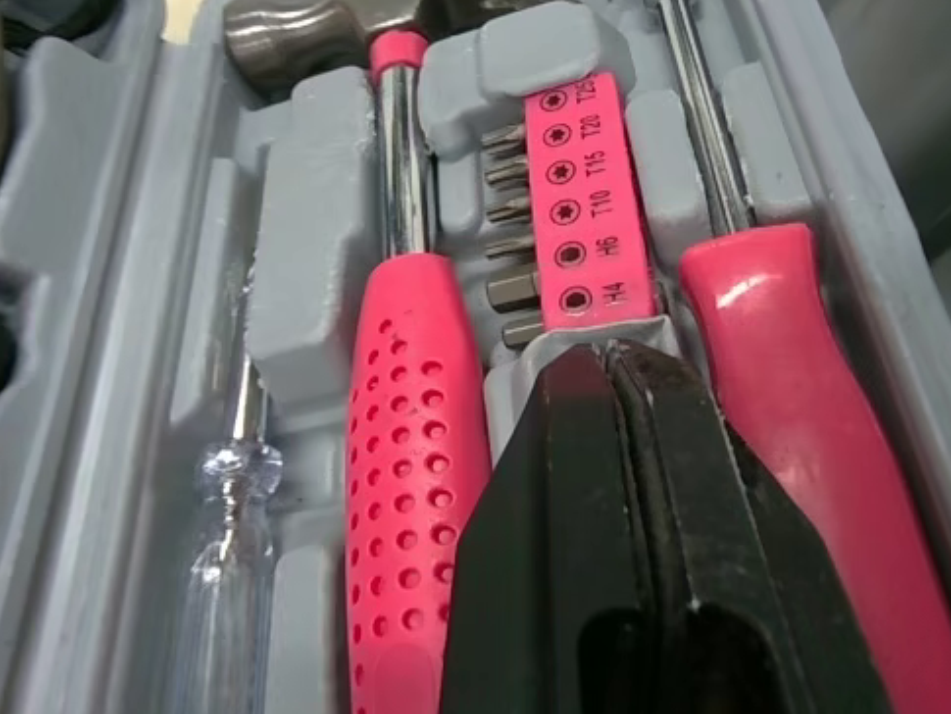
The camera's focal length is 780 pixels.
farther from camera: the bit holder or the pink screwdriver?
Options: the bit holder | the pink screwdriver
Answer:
the bit holder
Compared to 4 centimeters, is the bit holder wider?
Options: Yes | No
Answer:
No
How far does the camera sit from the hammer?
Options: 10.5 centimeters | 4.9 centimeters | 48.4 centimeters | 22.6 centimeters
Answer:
10.5 centimeters
